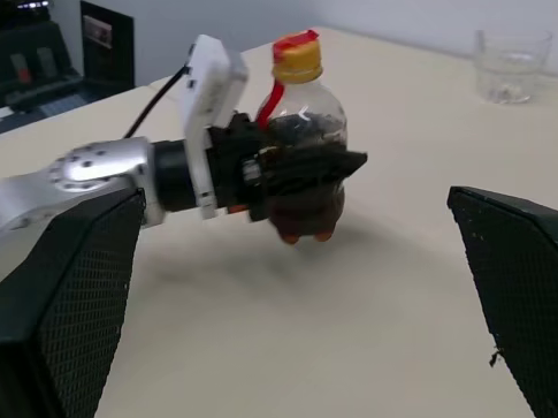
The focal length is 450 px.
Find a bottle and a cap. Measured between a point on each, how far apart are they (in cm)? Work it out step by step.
Bottle: pixel (299, 115), depth ≈ 28.5 cm
Cap: pixel (297, 52), depth ≈ 26.2 cm
Difference across the image ≈ 3.5 cm
Depth difference = 28.5 - 26.2 = 2.3 cm
Distance = sqrt(difference across the image^2 + depth difference^2) = sqrt(3.5^2 + 2.3^2) = 4.2 cm
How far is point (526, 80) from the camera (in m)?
0.515
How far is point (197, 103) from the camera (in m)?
0.257
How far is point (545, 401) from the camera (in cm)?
7.2
